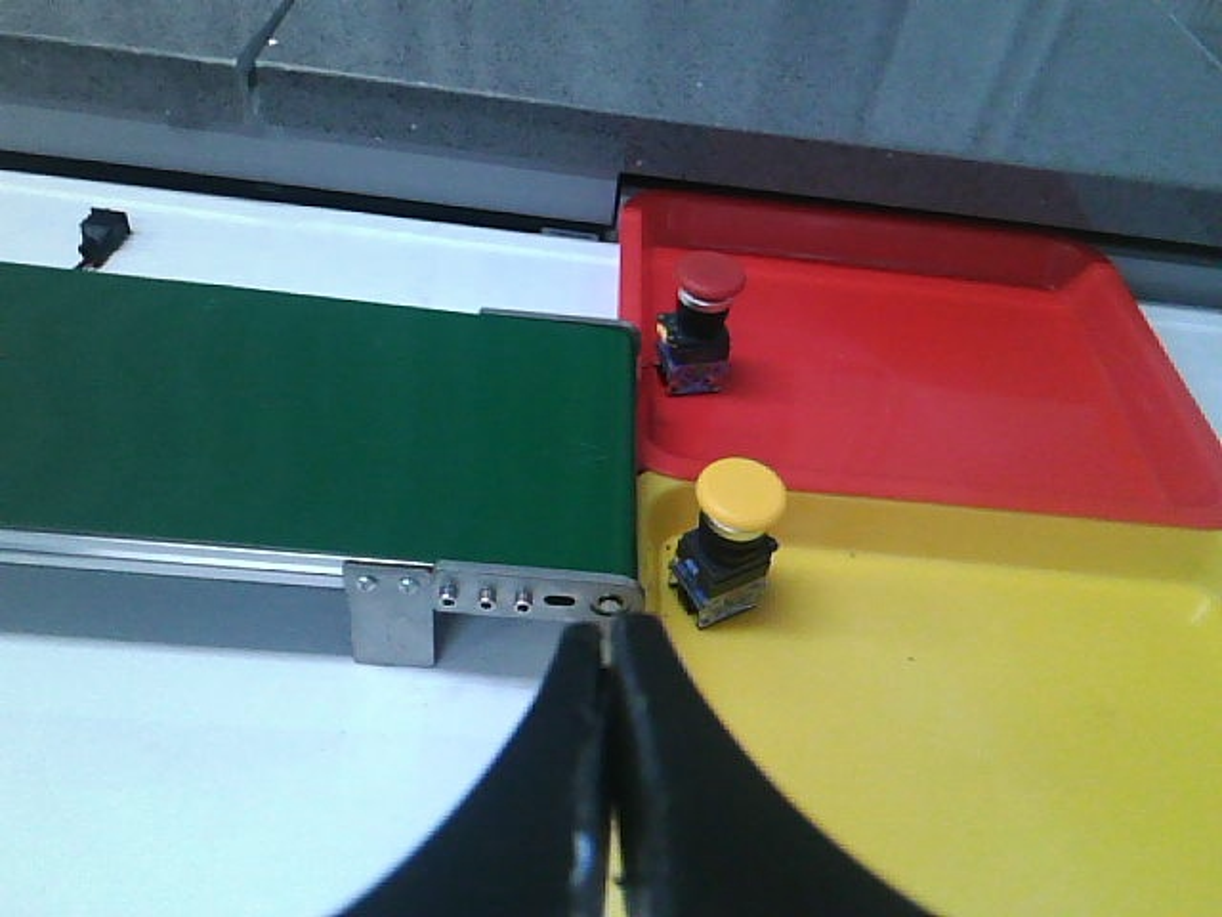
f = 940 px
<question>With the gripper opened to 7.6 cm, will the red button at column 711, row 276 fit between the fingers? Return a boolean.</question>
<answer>true</answer>
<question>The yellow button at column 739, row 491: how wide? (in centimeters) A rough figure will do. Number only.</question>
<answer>4</answer>
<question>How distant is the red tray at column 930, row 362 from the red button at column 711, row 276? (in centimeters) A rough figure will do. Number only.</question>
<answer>17</answer>
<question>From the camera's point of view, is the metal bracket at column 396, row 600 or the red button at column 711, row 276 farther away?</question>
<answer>red button</answer>
